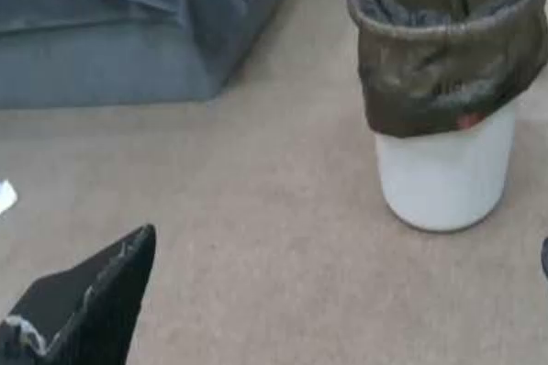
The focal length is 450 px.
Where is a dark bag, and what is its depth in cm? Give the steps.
Pixel: (452, 55)
Endpoints: (359, 50), (547, 20)
Span in pixels = √((547 - 359)² + (50 - 20)²) = 190 px
Physical span ≈ 22.7 cm
Depth = focal length × physical span / span in pixels = 450 × 22.7 / 190 = 53.8 cm
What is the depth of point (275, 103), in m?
1.022
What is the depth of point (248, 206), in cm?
81.1
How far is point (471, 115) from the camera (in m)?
0.547
